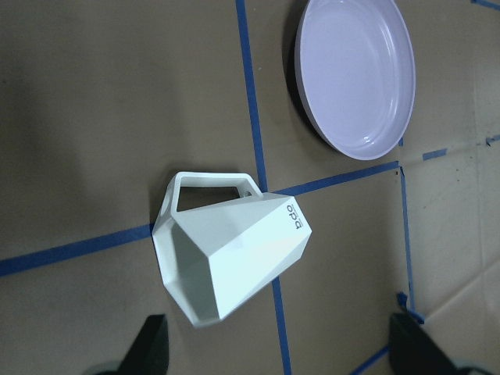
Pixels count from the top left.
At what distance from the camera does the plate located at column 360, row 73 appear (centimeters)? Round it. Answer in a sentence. The camera sees the plate located at column 360, row 73 at a depth of 42cm.
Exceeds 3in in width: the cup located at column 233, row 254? Yes.
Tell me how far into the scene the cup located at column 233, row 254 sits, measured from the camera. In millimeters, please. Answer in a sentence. The cup located at column 233, row 254 sits 241mm from the camera.
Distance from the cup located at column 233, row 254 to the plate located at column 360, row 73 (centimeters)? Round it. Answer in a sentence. The straight-line distance between the plate located at column 360, row 73 and the cup located at column 233, row 254 is 29cm.
